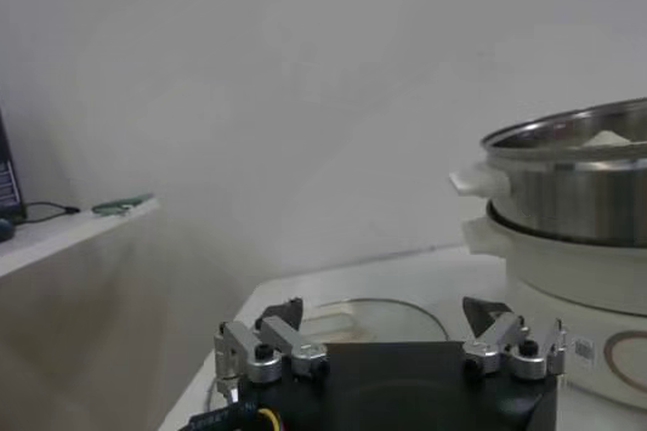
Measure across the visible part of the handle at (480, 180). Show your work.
Physical size ~ 5.6 cm
Endpoints: (450, 180), (509, 180)
Size in the image = 509 - 450 = 59 px
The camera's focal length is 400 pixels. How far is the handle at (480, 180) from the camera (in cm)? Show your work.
Depth = focal length * physical size / size in the image = 400 * 5.6 / 59 = 38.0 cm
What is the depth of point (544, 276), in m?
0.340
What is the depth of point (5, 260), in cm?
40.5
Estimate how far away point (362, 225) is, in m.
0.746
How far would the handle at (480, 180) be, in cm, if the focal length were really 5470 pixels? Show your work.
Depth = focal length * physical size / size in the image = 5470 * 5.6 / 59 = 519.2 cm
